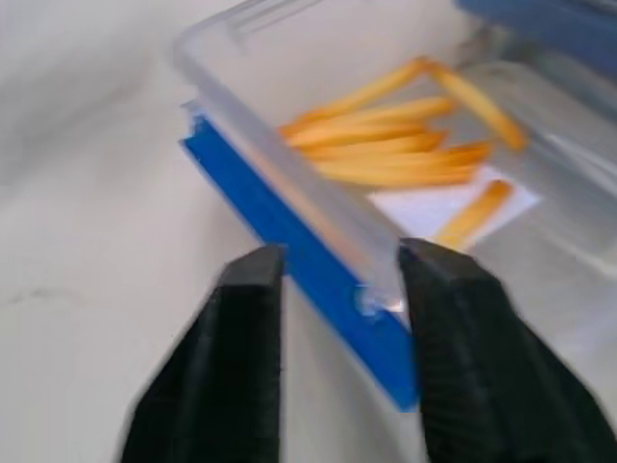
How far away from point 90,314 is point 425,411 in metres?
0.23

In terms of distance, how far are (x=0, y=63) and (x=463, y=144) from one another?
395 mm

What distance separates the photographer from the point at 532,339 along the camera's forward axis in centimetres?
7.1

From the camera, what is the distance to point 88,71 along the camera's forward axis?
44.9cm

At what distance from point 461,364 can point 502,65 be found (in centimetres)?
24.6

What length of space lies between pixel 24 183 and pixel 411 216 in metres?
0.25

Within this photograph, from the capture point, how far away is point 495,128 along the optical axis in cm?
26.0

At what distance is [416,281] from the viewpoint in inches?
3.49

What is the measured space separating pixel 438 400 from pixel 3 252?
0.31 metres

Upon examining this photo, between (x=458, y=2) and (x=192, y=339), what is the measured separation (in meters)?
0.25

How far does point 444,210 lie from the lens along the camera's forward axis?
23.4 centimetres

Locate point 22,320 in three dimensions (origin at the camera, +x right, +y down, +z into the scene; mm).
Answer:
(-133, 41, 292)

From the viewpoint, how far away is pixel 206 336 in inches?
2.81

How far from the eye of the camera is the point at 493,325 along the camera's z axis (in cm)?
7.0

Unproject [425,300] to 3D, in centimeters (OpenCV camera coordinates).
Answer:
(1.6, 0.9, 8.3)

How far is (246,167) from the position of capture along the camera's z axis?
0.692ft

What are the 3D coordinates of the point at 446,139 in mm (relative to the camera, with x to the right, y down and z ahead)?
(58, -39, 263)

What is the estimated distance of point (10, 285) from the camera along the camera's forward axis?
1.017 feet
